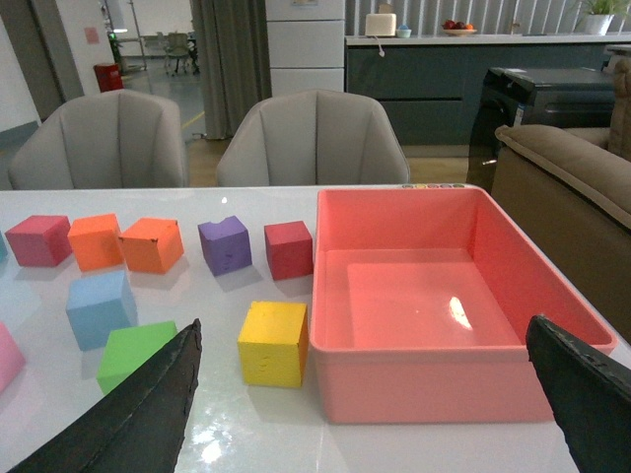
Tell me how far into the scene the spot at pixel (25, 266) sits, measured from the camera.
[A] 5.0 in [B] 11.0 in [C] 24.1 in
C
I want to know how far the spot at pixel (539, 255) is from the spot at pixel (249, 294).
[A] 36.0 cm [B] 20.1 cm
A
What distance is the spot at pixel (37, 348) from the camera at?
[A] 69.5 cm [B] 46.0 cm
B
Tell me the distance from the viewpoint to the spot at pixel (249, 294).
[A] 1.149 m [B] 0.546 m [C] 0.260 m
B
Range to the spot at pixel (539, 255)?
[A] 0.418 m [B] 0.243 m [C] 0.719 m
A
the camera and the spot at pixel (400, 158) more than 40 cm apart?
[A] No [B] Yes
B
